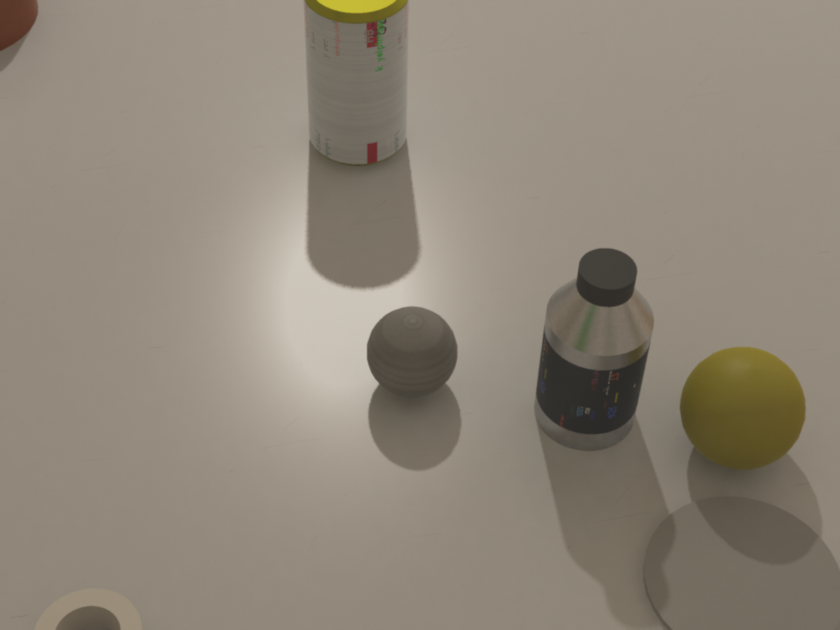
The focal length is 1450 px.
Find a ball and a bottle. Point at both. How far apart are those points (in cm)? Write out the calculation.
Ball: at (743, 408), depth ≈ 75.4 cm
Bottle: at (593, 354), depth ≈ 74.8 cm
Difference in the image plane ≈ 8.3 cm
Depth difference = 75.4 - 74.8 = 0.6 cm
Total distance = sqrt(difference in the image plane^2 + depth difference^2) = sqrt(8.3^2 + 0.6^2) = 8.3 cm
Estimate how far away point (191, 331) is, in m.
0.861
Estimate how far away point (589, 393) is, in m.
0.771
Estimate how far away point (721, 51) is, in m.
1.062
